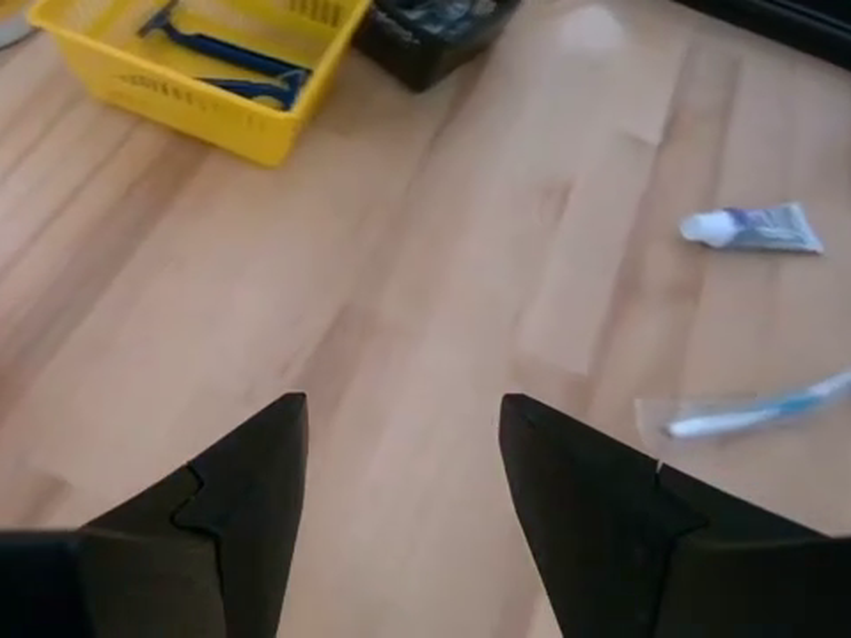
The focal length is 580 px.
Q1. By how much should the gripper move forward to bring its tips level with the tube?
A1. Roughly 24.3 centimetres

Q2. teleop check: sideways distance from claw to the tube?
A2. Right: 22.6 centimetres

